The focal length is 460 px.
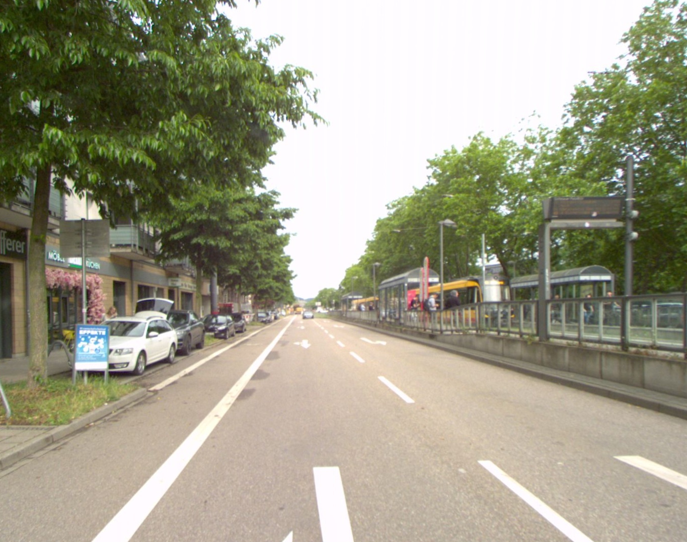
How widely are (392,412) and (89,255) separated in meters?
6.47

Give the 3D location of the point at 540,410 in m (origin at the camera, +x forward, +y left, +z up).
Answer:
(7.35, -3.02, -2.21)

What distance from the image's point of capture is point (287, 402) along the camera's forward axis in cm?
832

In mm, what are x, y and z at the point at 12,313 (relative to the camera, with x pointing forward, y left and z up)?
(13353, 10357, -1288)

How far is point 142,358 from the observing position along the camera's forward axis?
1133 centimetres

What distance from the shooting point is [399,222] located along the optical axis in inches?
2284

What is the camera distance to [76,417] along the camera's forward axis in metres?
6.50

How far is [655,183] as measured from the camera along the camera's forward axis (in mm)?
33585

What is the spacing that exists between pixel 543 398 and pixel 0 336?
588 inches

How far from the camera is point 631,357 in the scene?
26.1 feet

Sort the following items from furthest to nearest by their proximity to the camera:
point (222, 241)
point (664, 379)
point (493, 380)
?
point (222, 241)
point (493, 380)
point (664, 379)

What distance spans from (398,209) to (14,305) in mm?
51132

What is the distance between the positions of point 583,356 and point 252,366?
8.76 meters

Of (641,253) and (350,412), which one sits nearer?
(350,412)

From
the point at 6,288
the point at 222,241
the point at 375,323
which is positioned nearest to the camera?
the point at 6,288

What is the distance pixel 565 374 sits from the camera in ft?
31.3

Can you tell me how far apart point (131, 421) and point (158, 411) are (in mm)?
745

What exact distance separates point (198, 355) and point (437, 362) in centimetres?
932

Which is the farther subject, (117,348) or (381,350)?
(381,350)

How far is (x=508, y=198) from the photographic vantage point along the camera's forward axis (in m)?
51.5

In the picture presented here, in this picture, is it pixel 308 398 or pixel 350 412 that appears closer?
pixel 350 412

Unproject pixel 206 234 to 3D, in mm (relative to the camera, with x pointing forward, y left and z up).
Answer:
(24781, 7619, 1923)

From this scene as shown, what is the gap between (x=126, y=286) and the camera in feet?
74.8
